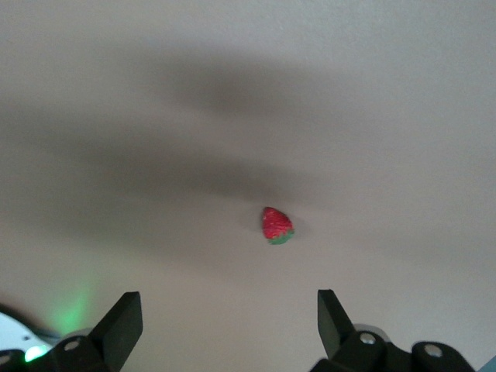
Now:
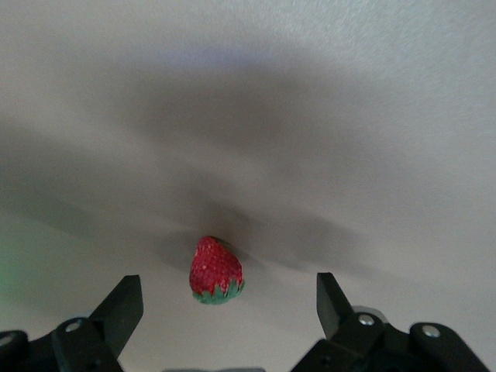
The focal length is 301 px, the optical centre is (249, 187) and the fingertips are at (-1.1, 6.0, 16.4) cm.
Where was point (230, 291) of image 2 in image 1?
[288, 235]
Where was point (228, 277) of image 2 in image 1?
[284, 228]
